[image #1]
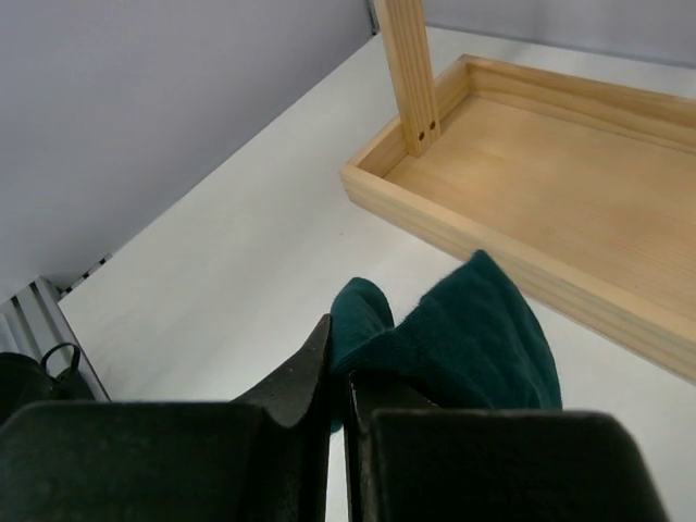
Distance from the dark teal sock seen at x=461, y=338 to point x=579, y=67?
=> 56.8 cm
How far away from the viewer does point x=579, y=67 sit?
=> 54.1 cm
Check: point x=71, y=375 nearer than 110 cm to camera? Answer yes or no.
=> yes
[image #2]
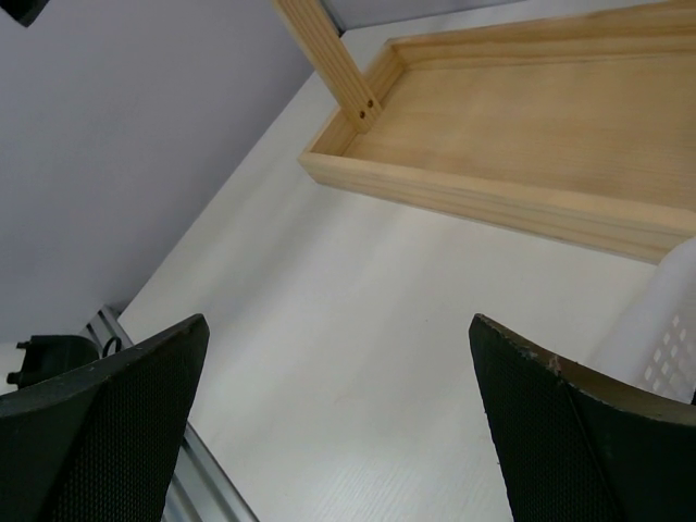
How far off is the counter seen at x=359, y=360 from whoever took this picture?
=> 40.9 cm
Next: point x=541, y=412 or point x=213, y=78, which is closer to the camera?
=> point x=541, y=412
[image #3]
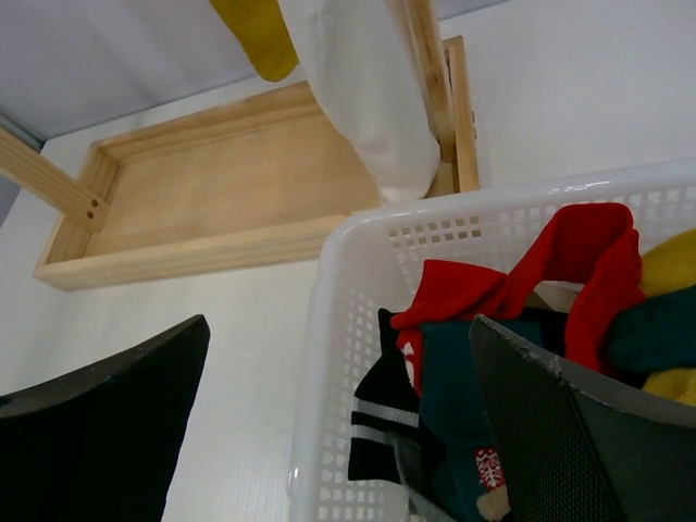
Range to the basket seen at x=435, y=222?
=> 32.1 cm
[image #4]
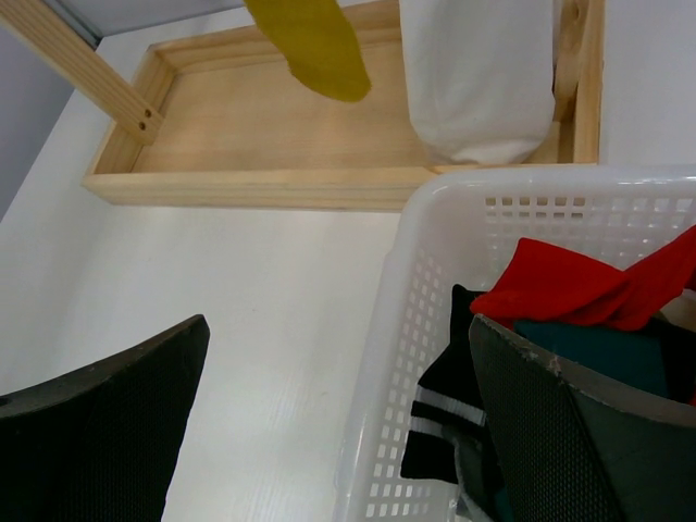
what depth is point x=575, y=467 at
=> 8.2 cm
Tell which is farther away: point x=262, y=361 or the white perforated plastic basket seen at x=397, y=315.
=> point x=262, y=361
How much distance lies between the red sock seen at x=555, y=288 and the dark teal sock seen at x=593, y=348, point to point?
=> 4.0 cm
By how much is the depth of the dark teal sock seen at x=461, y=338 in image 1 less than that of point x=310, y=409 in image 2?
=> 29.0 cm
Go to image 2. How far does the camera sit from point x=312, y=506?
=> 35.6 cm
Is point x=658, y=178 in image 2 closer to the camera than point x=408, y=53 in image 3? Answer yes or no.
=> no
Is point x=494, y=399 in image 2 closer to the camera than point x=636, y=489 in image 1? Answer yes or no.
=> no
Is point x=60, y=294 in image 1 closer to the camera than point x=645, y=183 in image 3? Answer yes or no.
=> no
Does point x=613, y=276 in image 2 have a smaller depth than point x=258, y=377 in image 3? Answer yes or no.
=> yes
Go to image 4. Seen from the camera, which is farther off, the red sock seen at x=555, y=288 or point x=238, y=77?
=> point x=238, y=77
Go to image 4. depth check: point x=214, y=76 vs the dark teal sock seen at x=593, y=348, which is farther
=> point x=214, y=76
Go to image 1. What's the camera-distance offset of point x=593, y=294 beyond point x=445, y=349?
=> 20.1 cm
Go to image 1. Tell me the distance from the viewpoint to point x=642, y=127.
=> 42.8 cm
